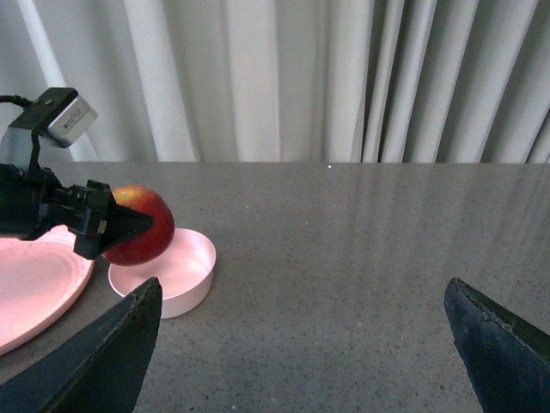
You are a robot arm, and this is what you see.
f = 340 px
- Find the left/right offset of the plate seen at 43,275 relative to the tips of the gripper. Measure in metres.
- 0.301 metres left
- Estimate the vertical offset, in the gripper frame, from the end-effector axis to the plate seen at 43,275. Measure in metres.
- 0.215 metres down
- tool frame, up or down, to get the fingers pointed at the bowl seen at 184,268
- down
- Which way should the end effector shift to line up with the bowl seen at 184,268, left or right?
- left
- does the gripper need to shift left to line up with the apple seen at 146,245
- yes
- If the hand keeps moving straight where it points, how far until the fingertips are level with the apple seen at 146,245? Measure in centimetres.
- roughly 21.9 centimetres
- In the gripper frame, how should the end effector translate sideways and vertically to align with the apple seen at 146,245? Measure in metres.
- 0.145 metres left, then 0.144 metres down
